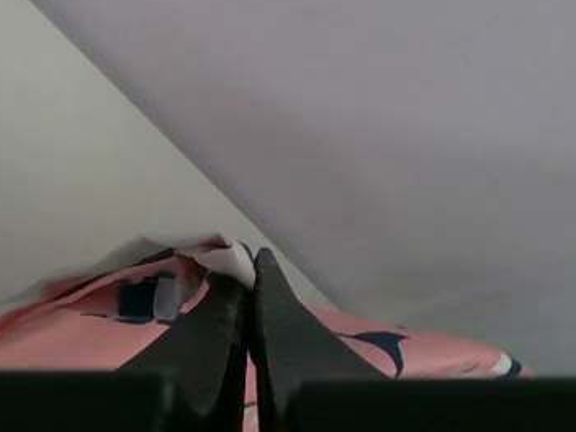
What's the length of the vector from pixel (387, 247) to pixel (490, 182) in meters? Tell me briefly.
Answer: The actual distance between pixel (387, 247) and pixel (490, 182) is close to 0.127 metres.
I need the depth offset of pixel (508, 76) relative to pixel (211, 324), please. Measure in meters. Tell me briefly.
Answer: The depth gap between pixel (211, 324) and the farther pixel (508, 76) is 0.359 metres.
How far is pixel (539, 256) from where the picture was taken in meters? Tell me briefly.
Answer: Pixel (539, 256) sits 0.598 metres from the camera.
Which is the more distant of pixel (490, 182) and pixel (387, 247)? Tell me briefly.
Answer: Of pixel (490, 182) and pixel (387, 247), the more distant from the viewpoint is pixel (387, 247).
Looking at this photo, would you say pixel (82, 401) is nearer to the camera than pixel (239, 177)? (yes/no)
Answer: Yes
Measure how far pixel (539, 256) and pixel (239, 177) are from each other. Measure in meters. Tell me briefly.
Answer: Pixel (539, 256) and pixel (239, 177) sit about 0.286 metres from each other.
